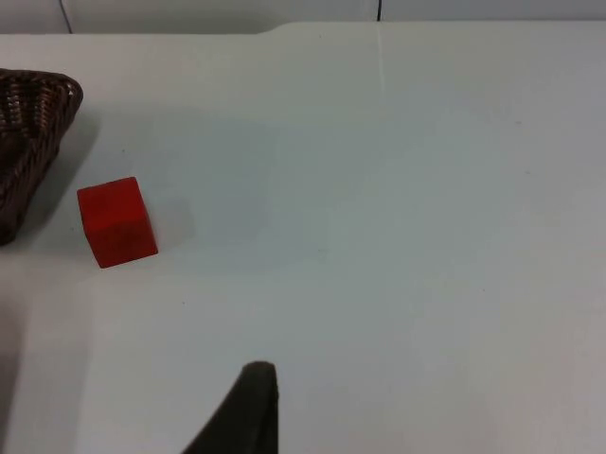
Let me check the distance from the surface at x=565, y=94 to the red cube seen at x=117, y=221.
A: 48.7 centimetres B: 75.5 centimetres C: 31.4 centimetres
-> A: 48.7 centimetres
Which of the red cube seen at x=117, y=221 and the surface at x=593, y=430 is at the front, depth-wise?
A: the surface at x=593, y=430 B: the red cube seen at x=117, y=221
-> A: the surface at x=593, y=430
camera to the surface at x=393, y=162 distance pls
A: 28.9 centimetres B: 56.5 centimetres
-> B: 56.5 centimetres
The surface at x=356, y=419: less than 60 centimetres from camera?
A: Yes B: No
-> A: Yes
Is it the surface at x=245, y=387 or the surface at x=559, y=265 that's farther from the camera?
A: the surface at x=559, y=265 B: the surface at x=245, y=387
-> A: the surface at x=559, y=265
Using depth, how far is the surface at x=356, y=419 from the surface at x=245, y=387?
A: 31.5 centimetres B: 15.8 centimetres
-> A: 31.5 centimetres
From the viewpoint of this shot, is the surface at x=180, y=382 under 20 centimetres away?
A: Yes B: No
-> B: No
